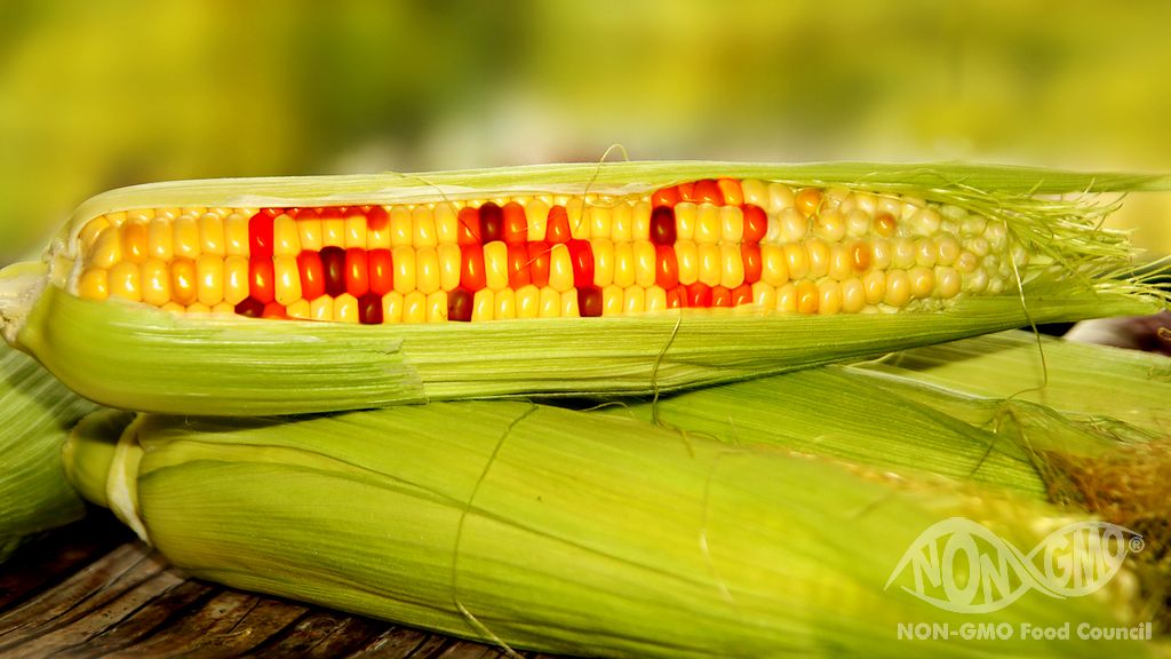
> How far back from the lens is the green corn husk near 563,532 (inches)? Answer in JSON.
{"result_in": 9.1}
